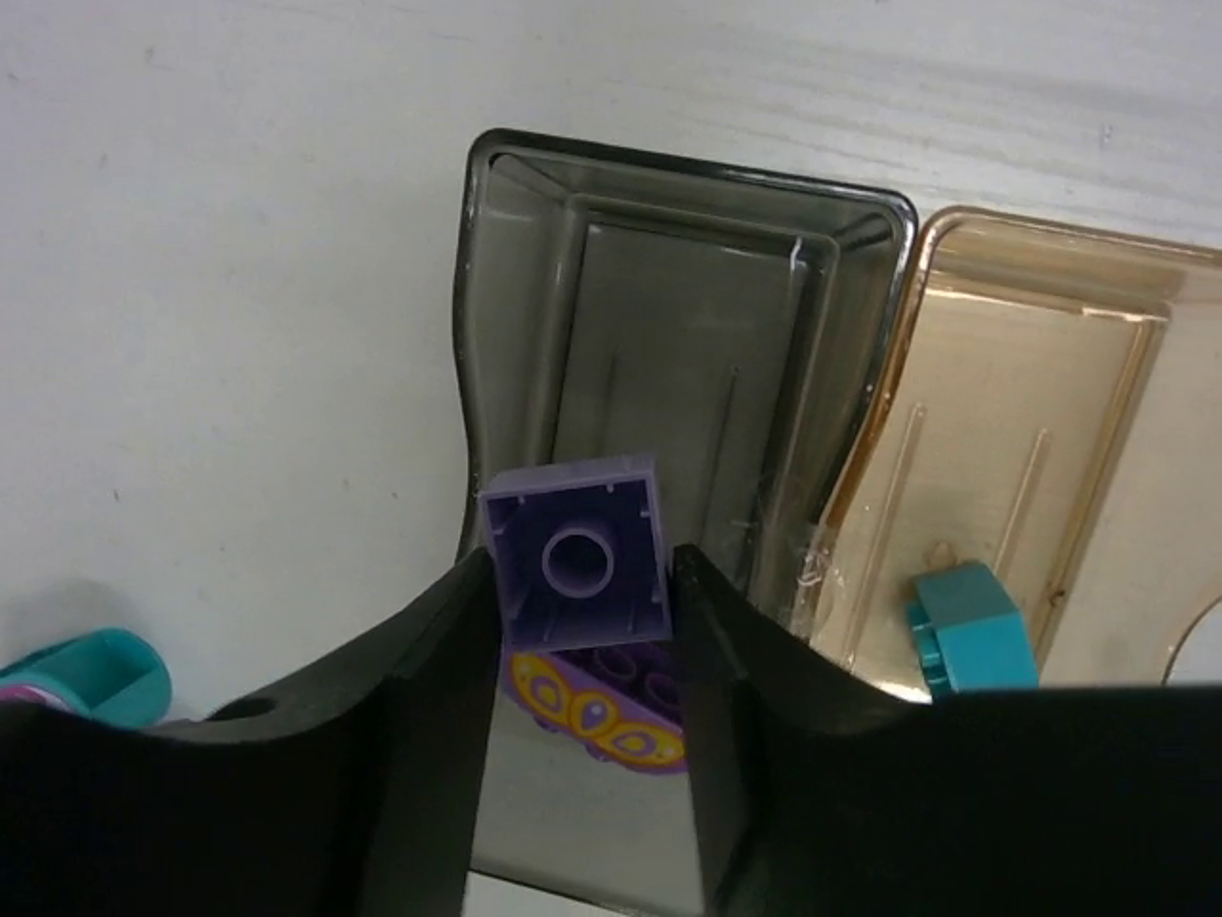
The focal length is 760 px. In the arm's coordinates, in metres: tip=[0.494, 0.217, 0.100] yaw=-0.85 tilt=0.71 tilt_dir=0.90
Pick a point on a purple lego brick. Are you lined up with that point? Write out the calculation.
Purple lego brick: at (577, 554)
Going straight down, the gripper lands at: (588, 561)
Offset right in the image ≈ -0.002 m
Offset up in the image ≈ 0.003 m
Image right, in the arm's axes = (cos(yaw), sin(yaw)) = (cos(-0.85), sin(-0.85)) = (0.660, -0.751)
Image up, in the arm's axes = (-sin(yaw), cos(yaw)) = (0.751, 0.660)
Move = offset right · image right + offset up · image up = -0.002 · (0.660, -0.751) + 0.003 · (0.751, 0.660) = (0.001, 0.003) m
Target = tip + move = (0.494, 0.217) + (0.001, 0.003) = (0.495, 0.220) m
Length of the move = √(0.001² + 0.003²) = 0.003 m
Lined up (within 0.02 m)? 0.003 < 0.02, so yes
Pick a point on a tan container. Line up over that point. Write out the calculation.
Tan container: at (1032, 383)
Going straight down, the gripper lands at: (588, 561)
Offset right in the image ≈ 0.102 m
Offset up in the image ≈ 0.031 m
Image right, in the arm's axes = (cos(yaw), sin(yaw)) = (cos(-0.85), sin(-0.85)) = (0.660, -0.751)
Image up, in the arm's axes = (-sin(yaw), cos(yaw)) = (0.751, 0.660)
Move = offset right · image right + offset up · image up = 0.102 · (0.660, -0.751) + 0.031 · (0.751, 0.660) = (0.091, -0.056) m
Target = tip + move = (0.494, 0.217) + (0.091, -0.056) = (0.585, 0.161) m
Length of the move = √(0.091² + (-0.056)²) = 0.107 m
Lined up before moving (within 0.02 m)? 0.107 ≥ 0.02, so no
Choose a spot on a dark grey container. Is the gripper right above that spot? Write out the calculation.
Dark grey container: at (688, 182)
Going straight down, the gripper lands at: (588, 561)
Offset right in the image ≈ 0.020 m
Offset up in the image ≈ 0.071 m
Image right, in the arm's axes = (cos(yaw), sin(yaw)) = (cos(-0.85), sin(-0.85)) = (0.660, -0.751)
Image up, in the arm's axes = (-sin(yaw), cos(yaw)) = (0.751, 0.660)
Move = offset right · image right + offset up · image up = 0.020 · (0.660, -0.751) + 0.071 · (0.751, 0.660) = (0.067, 0.032) m
Target = tip + move = (0.494, 0.217) + (0.067, 0.032) = (0.561, 0.249) m
Length of the move = √(0.067² + 0.032²) = 0.074 m
Lined up (within 0.02 m)? 0.074 ≥ 0.02, so no
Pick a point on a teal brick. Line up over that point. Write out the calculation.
Teal brick: at (974, 633)
Going straight down, the gripper lands at: (588, 561)
Offset right in the image ≈ 0.085 m
Offset up in the image ≈ -0.025 m
Image right, in the arm's axes = (cos(yaw), sin(yaw)) = (cos(-0.85), sin(-0.85)) = (0.660, -0.751)
Image up, in the arm's axes = (-sin(yaw), cos(yaw)) = (0.751, 0.660)
Move = offset right · image right + offset up · image up = 0.085 · (0.660, -0.751) + (-0.025) · (0.751, 0.660) = (0.037, -0.080) m
Target = tip + move = (0.494, 0.217) + (0.037, -0.080) = (0.531, 0.137) m
Length of the move = √(0.037² + (-0.080)²) = 0.088 m
Lined up before moving (within 0.02 m)? 0.088 ≥ 0.02, so no
